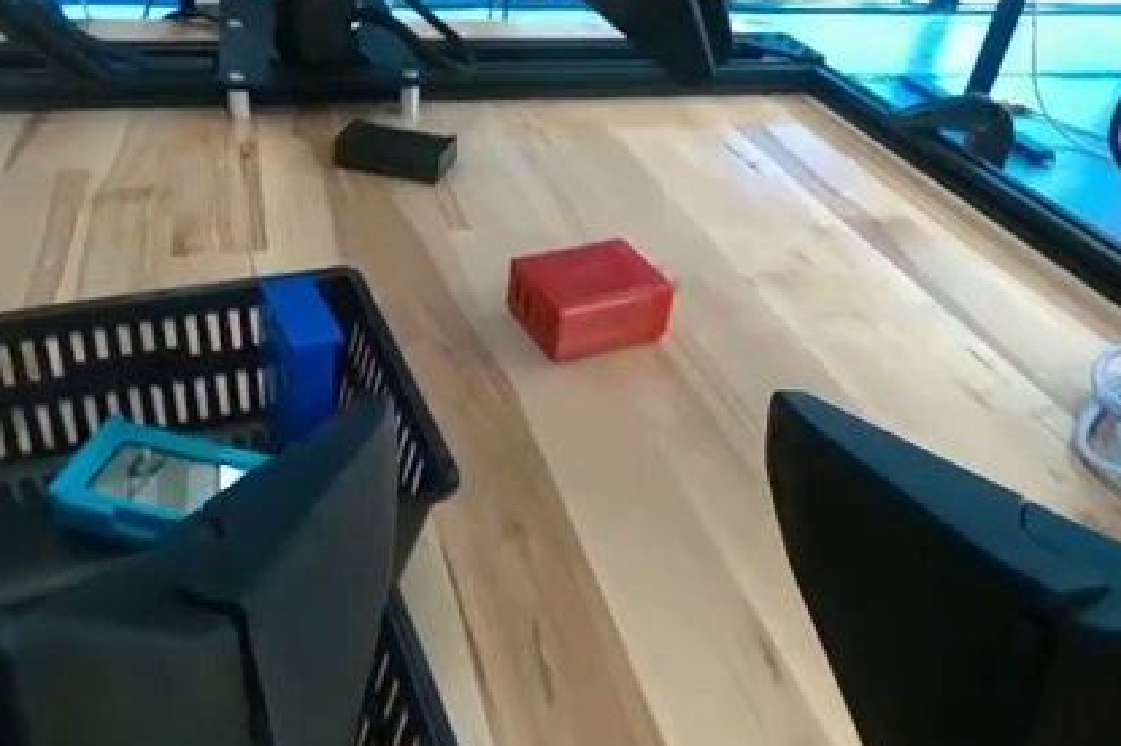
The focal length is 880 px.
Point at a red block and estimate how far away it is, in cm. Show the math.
Position in the image: (587, 293)
Endpoints: (513, 314), (669, 284)
Apparent span = sqrt((669 - 513)^2 + (314 - 284)^2) = 159 px
Physical span: about 6.6 cm
Distance = focal length * physical span / apparent span = 880 * 6.6 / 159 = 36.5 cm
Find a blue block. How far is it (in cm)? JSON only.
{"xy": [303, 333], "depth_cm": 25.1}
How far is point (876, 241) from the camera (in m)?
0.465
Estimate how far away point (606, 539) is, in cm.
27.8
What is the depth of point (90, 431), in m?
0.281
